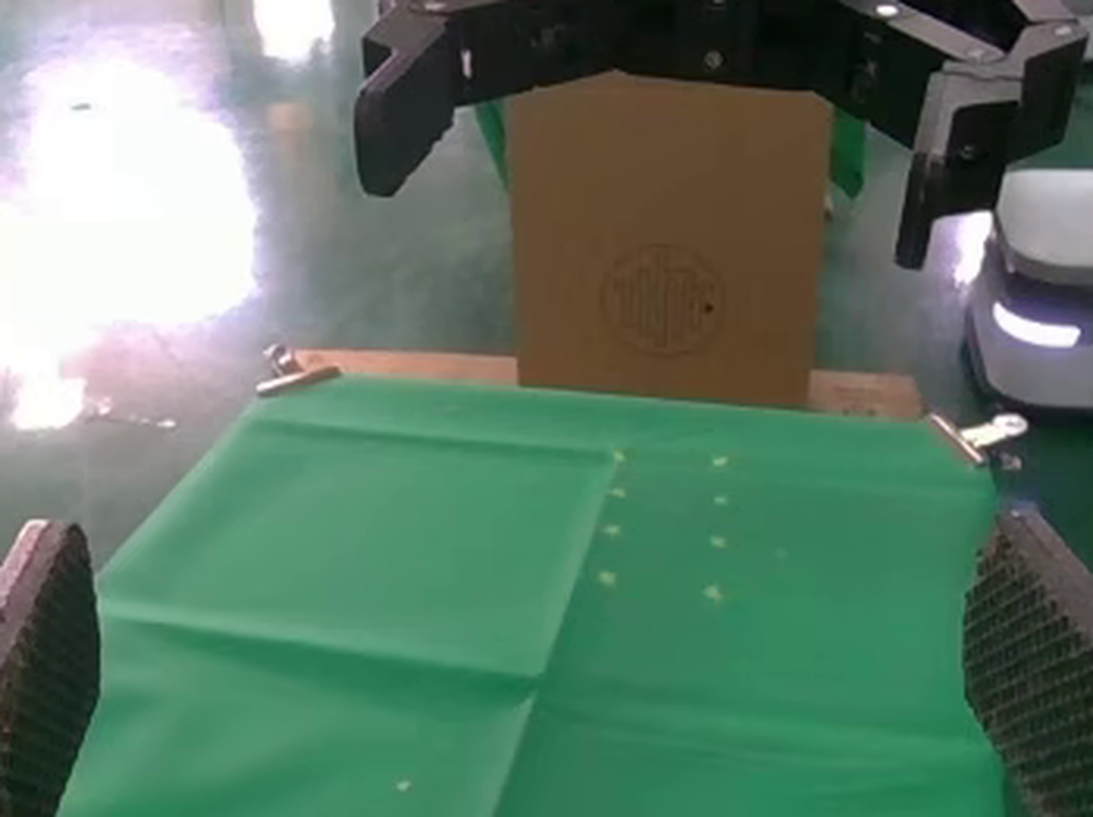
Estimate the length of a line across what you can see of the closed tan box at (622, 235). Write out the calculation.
Real size ≈ 39.5 cm
Edge pixels: (512, 227), (821, 251)
Size in the image = √((821 − 512)² + (251 − 227)²) = 310 px
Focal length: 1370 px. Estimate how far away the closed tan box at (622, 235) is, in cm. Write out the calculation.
Distance = focal length × real size / size in the image = 1370 × 39.5 / 310 = 174.6 cm
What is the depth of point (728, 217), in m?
1.725
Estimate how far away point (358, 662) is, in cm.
85.1
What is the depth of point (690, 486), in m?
1.017
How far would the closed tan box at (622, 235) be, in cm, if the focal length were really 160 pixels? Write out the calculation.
Distance = focal length × real size / size in the image = 160 × 39.5 / 310 = 20.4 cm
